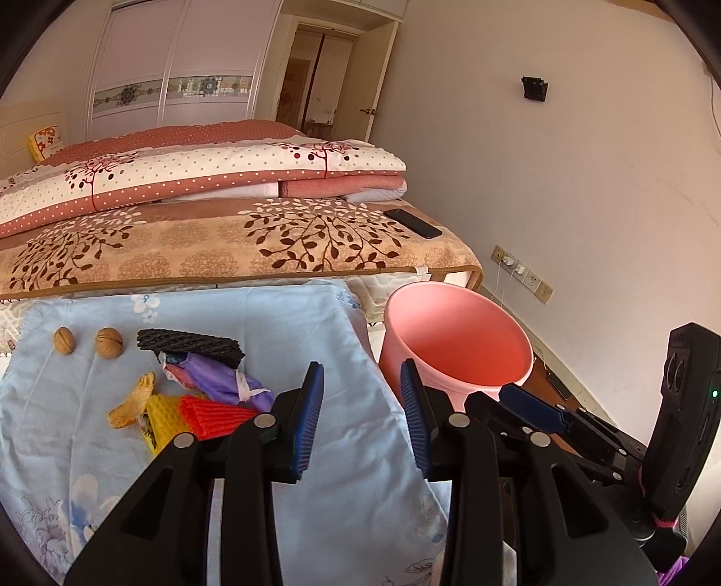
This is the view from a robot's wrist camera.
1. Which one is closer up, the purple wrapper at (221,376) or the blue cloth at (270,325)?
The purple wrapper
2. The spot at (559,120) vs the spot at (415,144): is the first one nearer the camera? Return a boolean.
True
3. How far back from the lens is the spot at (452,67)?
~136.7 centimetres
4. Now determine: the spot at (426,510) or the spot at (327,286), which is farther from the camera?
The spot at (327,286)
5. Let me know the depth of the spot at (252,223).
~50.9 centimetres
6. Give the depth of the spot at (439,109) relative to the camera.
~158.7 centimetres
